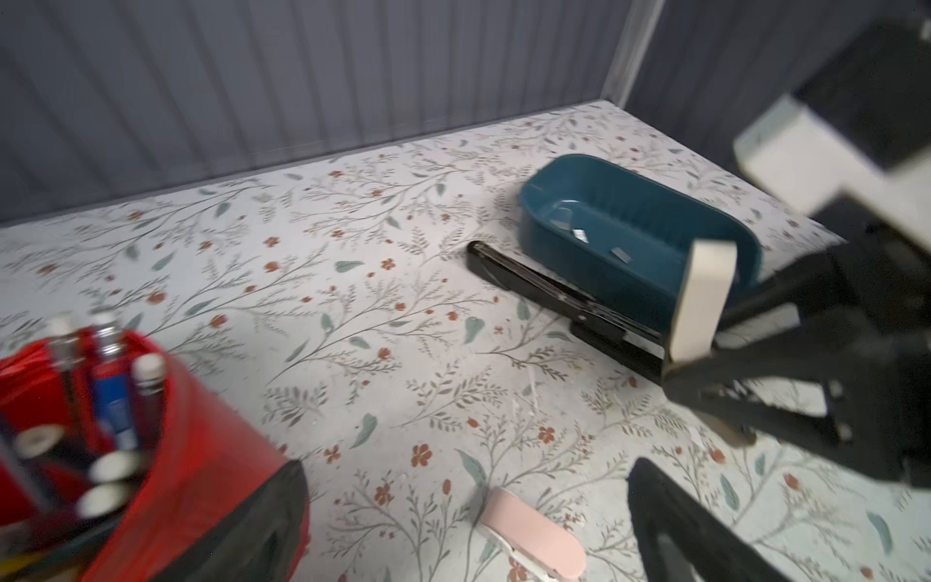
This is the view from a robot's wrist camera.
(1) How much should the hand move in the plane normal to the approach direction to point right at the small cream gadget located at [541, 546] (mm)?
Solution: 47 right; 130 down
(2) Please tell me the depth of the small cream gadget located at [541, 546] as seen from the camera. In mm, please. Just the number.
Solution: 198
